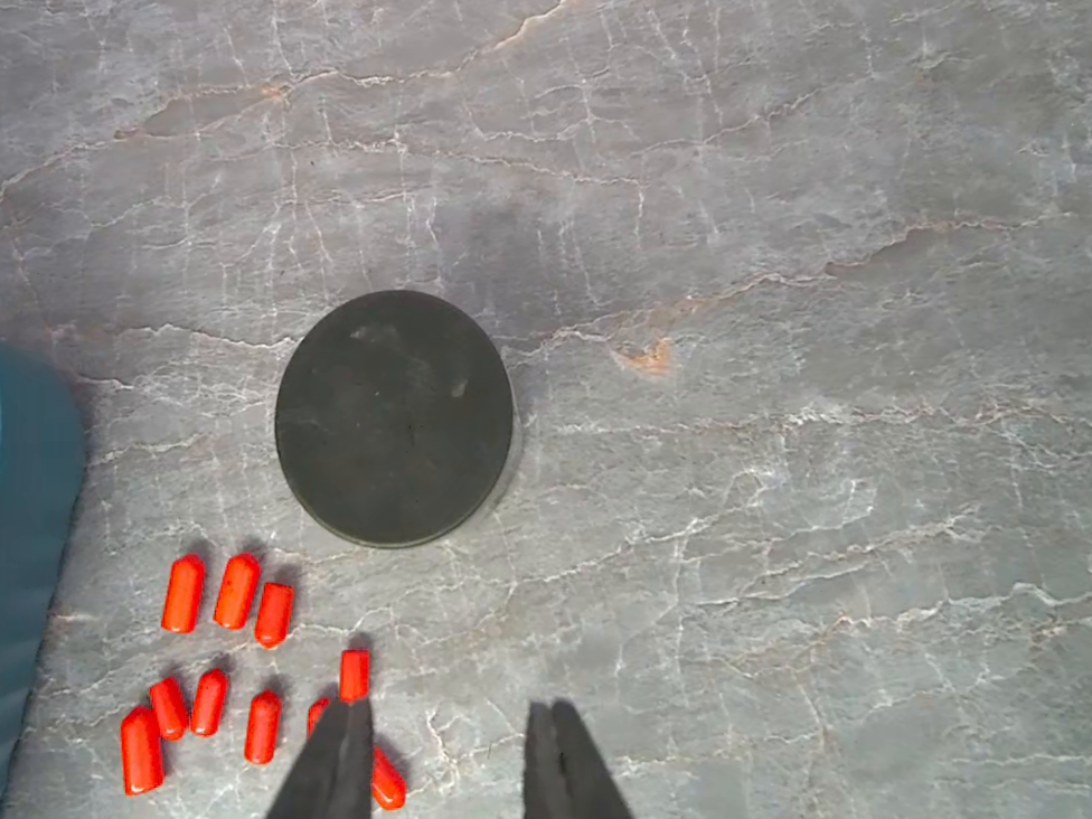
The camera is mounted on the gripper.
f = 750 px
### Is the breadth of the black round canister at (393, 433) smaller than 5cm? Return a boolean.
False

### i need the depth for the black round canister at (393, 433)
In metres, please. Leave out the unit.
0.211

